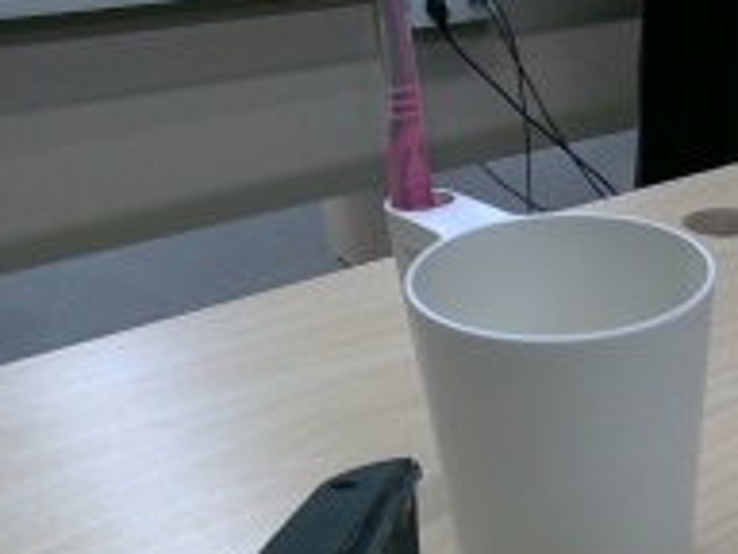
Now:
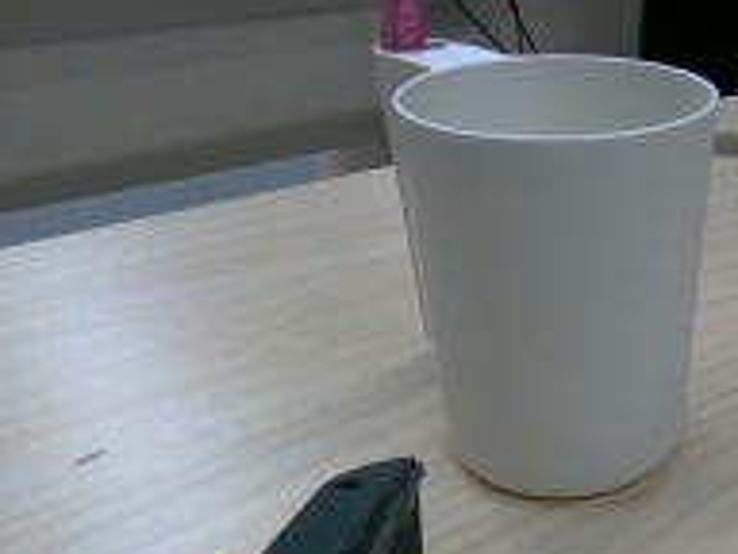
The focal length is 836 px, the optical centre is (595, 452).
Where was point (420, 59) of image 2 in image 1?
[430, 220]
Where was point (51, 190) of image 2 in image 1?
[66, 245]
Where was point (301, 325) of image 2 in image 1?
[318, 441]
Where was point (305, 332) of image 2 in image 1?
[322, 450]
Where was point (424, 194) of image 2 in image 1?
[441, 378]
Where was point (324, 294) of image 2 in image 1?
[340, 405]
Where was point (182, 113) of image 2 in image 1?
[193, 166]
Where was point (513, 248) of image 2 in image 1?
[523, 426]
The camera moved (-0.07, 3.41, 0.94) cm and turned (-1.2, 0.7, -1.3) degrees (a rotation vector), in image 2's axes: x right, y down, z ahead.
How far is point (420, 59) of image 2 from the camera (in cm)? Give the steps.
Same point in image 1: (430, 220)
Lens distortion: small
Corrected for the turn = (430, 220) rotated by (1.2, -0.7, 1.3) degrees = (424, 197)
Shift in y = 197 - 59 = 138 px
Pixels from centre = 197 - 452 = -255 px
Depth = (focal length * move down - pixels from centre * move ahead) / shift = (836 * 3.41 - (-255) * 0.94) / 138 = (2850.76 - (-239.7)) / 138 = 3090.46 / 138 = 22.4 cm
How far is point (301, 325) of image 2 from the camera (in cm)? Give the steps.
Same point in image 1: (318, 441)
Lens distortion: small
Corrected for the turn = (318, 441) rotated by (1.2, -0.7, 1.3) degrees = (307, 417)
Shift in y = 417 - 325 = 92 px
Pixels from centre = 417 - 452 = -35 px
Depth = (focal length * move down - pixels from centre * move ahead) / shift = (836 * 3.41 - (-35) * 0.94) / 92 = (2850.76 - (-32.9)) / 92 = 2883.66 / 92 = 31.3 cm
